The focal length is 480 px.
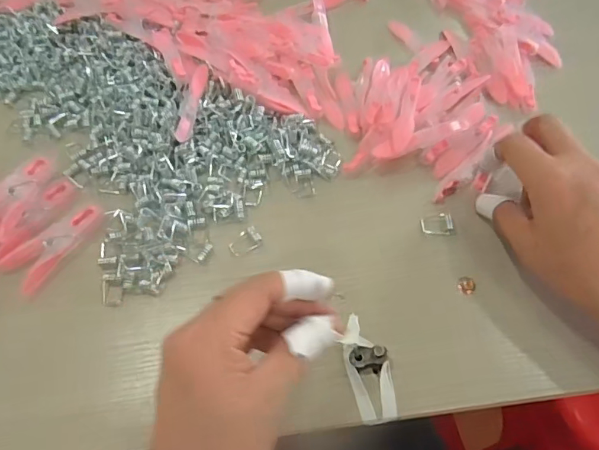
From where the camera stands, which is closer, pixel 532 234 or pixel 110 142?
pixel 532 234

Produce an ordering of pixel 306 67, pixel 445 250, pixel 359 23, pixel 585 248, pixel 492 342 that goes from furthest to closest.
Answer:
pixel 359 23, pixel 306 67, pixel 445 250, pixel 492 342, pixel 585 248

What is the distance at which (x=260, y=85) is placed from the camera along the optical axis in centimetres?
39.1

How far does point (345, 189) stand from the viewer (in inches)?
14.54

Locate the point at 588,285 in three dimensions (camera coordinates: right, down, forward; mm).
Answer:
(164, 34, 269)

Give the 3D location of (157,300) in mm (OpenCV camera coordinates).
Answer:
(-98, 52, 327)

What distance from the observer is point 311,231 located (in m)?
0.359

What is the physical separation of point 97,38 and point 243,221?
0.243m

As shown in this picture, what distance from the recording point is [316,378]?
0.963ft

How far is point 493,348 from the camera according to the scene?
0.972 feet

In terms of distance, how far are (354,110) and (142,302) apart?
0.736 feet

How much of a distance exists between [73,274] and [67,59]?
0.693ft

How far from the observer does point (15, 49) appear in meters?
0.453

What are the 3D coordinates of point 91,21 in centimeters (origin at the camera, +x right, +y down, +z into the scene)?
(-20.1, -19.7, 45.9)

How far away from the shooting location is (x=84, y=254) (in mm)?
350

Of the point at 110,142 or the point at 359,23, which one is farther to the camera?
the point at 359,23

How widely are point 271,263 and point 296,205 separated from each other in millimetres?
50

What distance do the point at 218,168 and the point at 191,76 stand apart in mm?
86

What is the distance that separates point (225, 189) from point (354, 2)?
0.261 m

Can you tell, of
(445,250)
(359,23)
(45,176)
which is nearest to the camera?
(445,250)

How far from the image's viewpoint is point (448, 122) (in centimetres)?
38.1

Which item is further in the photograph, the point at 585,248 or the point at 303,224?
the point at 303,224

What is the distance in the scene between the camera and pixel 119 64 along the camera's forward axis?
0.421 m
